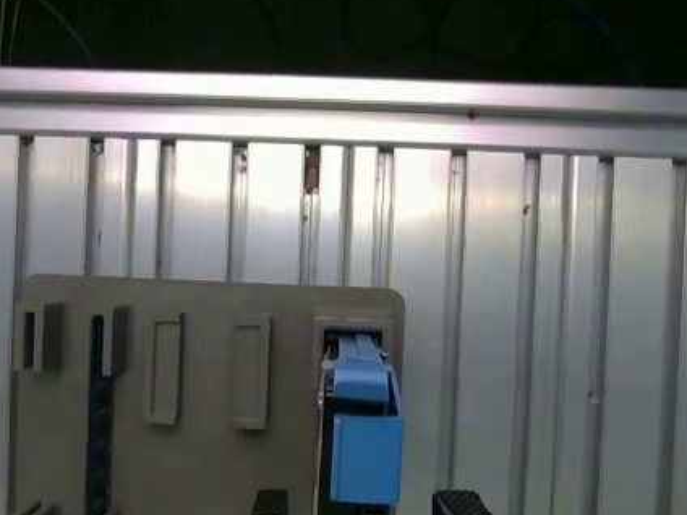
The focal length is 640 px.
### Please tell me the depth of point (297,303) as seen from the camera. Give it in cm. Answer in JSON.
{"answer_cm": 34.1}

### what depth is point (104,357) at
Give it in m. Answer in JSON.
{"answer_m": 0.318}

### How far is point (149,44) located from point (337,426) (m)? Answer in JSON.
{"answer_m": 1.129}

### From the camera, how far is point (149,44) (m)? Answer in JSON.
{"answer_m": 1.167}

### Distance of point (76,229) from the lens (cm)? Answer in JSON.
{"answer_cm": 34.9}

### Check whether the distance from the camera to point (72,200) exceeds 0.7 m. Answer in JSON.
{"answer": false}

